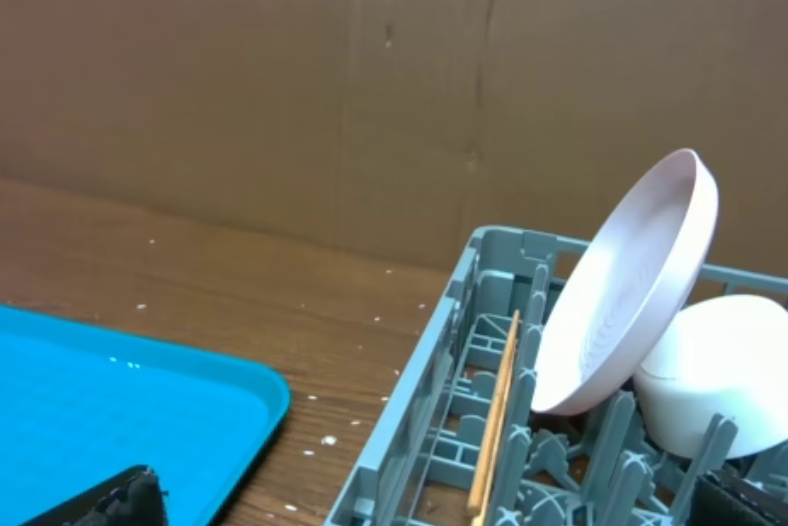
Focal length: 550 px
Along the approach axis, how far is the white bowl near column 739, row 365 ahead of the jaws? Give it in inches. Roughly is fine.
8 inches
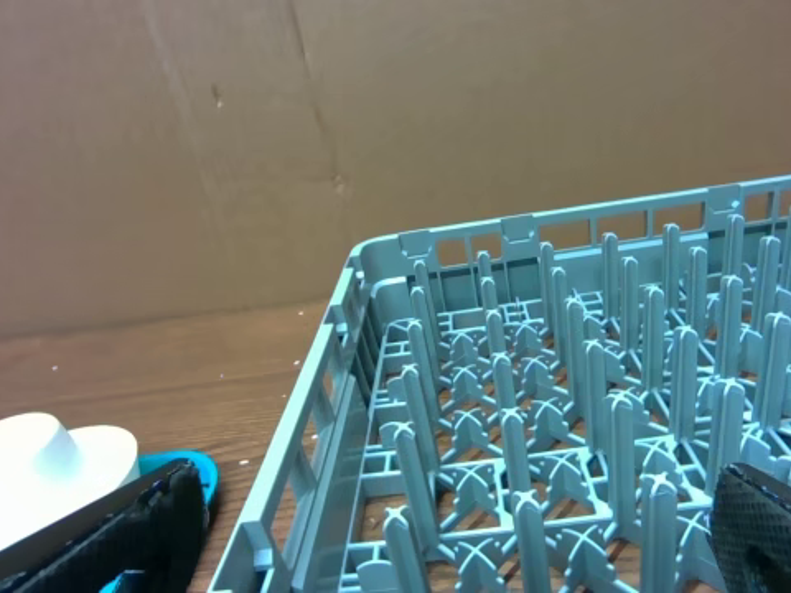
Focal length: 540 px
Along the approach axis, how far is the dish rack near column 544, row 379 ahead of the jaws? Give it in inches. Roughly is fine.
11 inches
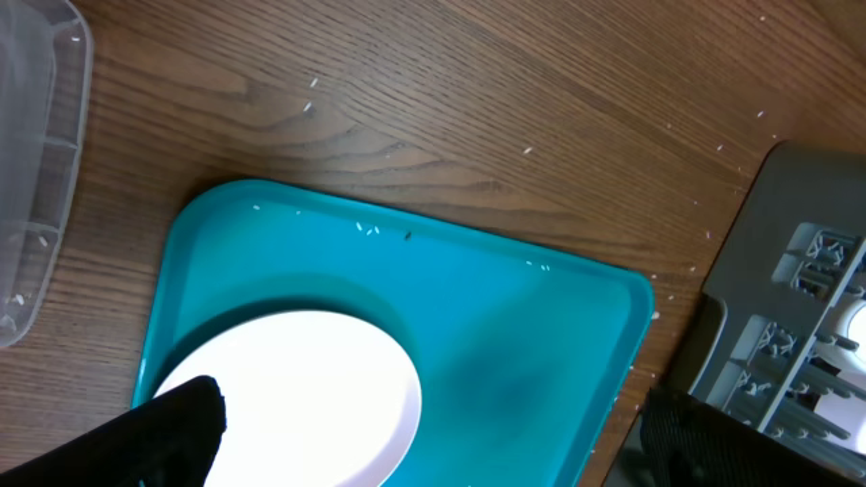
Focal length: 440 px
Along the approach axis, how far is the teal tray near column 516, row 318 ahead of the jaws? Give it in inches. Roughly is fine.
9 inches
